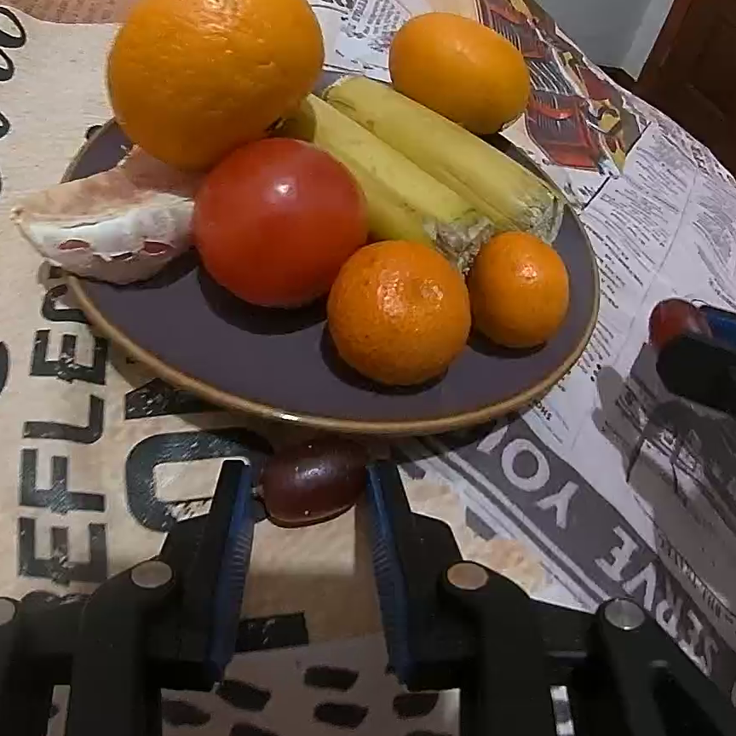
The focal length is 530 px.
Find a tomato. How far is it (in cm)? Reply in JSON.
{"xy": [276, 210], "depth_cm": 12.7}
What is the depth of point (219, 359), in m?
0.131
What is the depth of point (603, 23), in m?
1.499
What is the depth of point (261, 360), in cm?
13.8
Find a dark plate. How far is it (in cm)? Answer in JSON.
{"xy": [257, 360], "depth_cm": 13.8}
